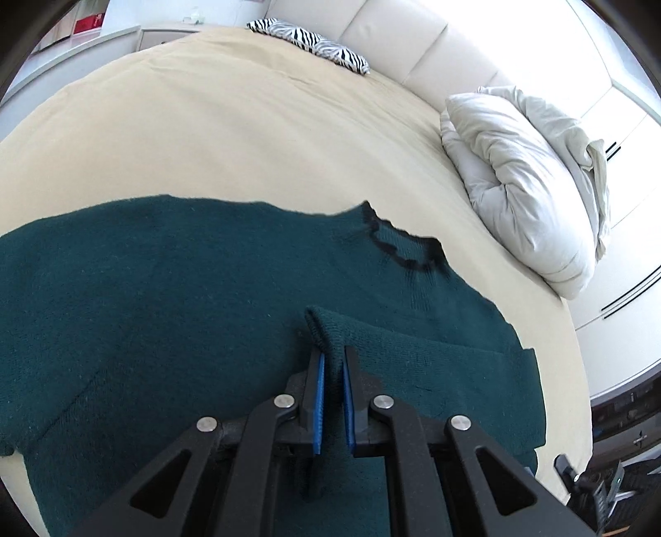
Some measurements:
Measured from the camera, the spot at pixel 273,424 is 64mm away.
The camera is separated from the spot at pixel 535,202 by 339mm.
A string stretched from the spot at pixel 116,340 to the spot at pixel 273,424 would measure 79mm.
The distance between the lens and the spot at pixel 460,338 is 206mm.
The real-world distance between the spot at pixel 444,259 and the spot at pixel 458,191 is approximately 335mm.
